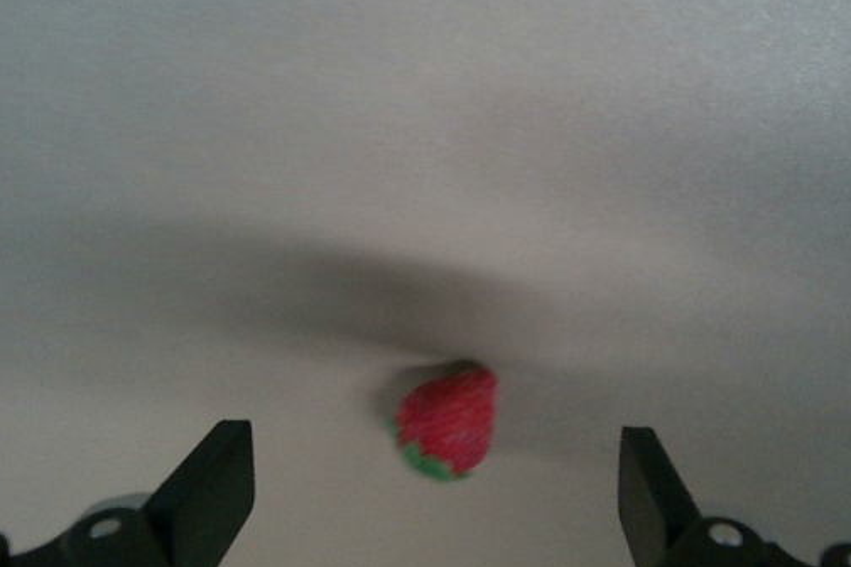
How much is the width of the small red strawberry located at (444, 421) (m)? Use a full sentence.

To fit around the small red strawberry located at (444, 421), the fingers should spread 0.03 m.

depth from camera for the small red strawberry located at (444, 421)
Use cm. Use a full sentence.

From the viewpoint of this photo, the small red strawberry located at (444, 421) is 20 cm away.

